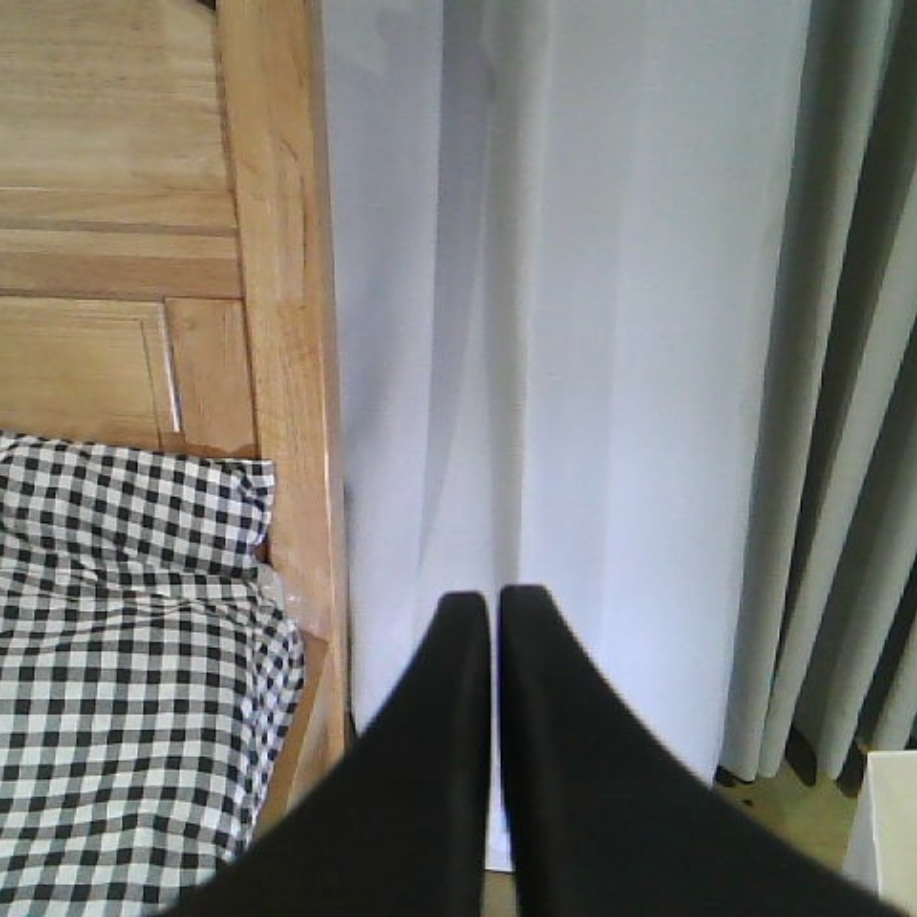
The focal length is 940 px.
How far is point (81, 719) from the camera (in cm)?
63.1
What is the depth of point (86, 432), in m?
0.826
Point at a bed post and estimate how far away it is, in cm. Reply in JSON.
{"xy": [270, 58], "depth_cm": 67.9}
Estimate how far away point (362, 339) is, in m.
0.895
